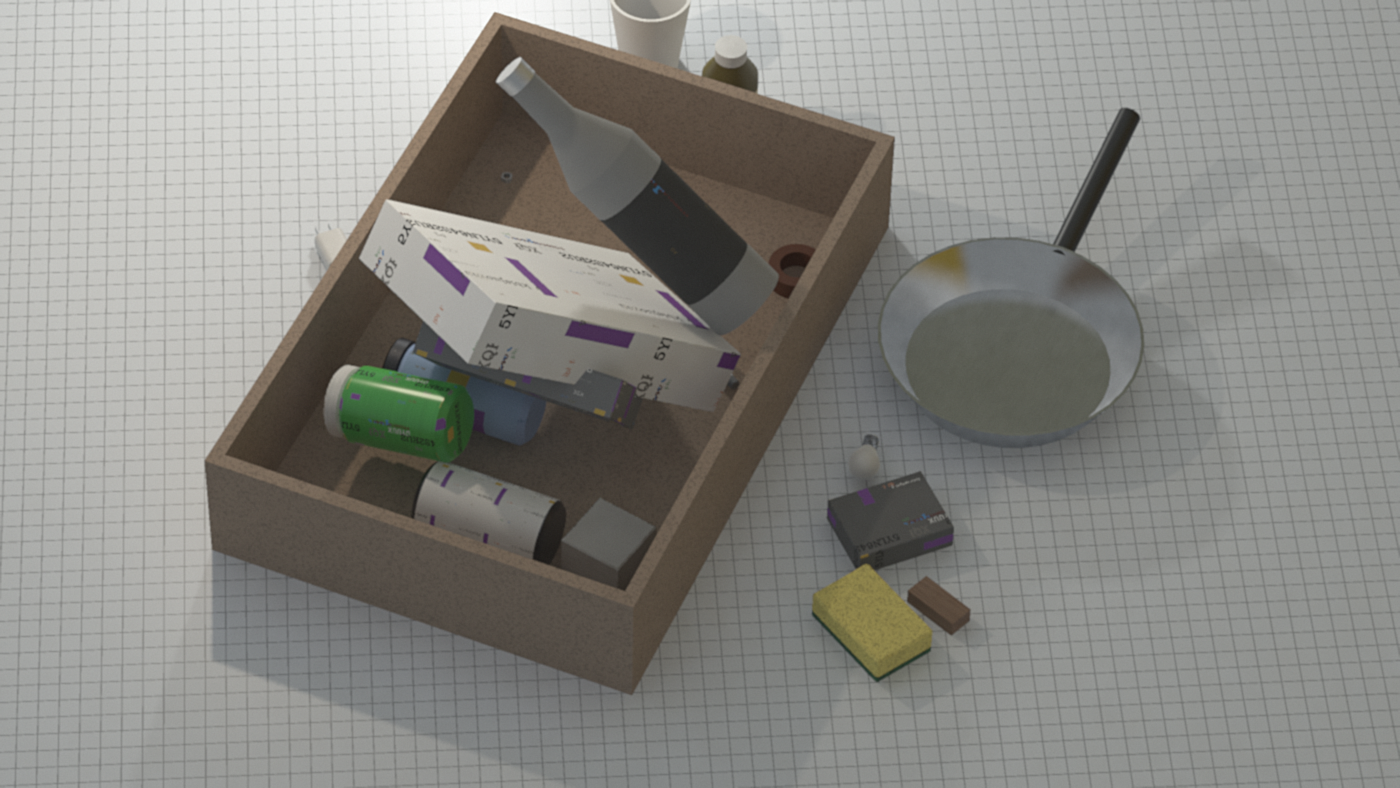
Q1. From where this photo was taken, how far away is the block @ x=938, y=605? (Unit: feet)
A1. approx. 14.3 ft

Q2. Compute the depth of point x=1086, y=572 in camera coordinates. (Unit: feet)
A2. approx. 14.5 ft

Q3. Could you tell me how far apart the can @ x=490, y=511 and the block @ x=938, y=605 really are? (Unit: feet)
A3. approx. 1.3 ft

Q4. how far away is the can @ x=490, y=511 from the camera in this shot
(Unit: feet)
A4. approx. 14.3 ft

Q5. Depth to point x=559, y=644, please. (Unit: feet)
A5. approx. 14.1 ft

